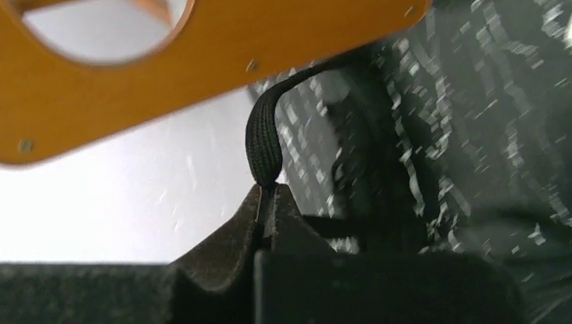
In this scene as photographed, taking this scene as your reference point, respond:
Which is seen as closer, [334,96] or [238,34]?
[238,34]

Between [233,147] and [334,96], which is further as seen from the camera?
[233,147]

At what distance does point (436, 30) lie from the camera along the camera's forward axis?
32.5 centimetres

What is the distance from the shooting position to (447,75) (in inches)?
13.16

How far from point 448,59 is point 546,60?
7.9cm

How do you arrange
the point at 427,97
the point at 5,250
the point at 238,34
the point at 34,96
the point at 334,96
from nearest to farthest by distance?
the point at 34,96
the point at 238,34
the point at 427,97
the point at 334,96
the point at 5,250

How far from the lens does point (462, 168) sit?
1.191 feet

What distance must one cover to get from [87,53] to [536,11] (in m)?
0.680

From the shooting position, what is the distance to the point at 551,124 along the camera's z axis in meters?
0.272

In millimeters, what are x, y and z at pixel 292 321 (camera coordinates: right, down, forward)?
(0, 12, 31)

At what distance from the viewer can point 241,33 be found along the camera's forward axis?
0.253 metres

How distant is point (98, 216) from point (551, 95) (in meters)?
0.674

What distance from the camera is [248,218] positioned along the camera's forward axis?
0.108 m

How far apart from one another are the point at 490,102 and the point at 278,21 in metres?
0.169

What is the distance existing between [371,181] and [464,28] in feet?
0.577

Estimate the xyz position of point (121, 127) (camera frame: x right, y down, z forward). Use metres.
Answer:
(-0.094, -0.020, 0.242)

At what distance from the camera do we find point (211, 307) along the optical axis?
4.6 cm

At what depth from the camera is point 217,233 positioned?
3.90 inches

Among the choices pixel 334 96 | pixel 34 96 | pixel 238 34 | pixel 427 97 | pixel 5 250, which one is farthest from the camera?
pixel 5 250

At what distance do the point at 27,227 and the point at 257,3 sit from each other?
615 mm

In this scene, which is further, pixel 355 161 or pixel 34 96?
pixel 355 161

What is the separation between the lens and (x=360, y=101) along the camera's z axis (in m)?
0.401

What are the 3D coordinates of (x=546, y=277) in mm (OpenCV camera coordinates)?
(204, 90, 329)
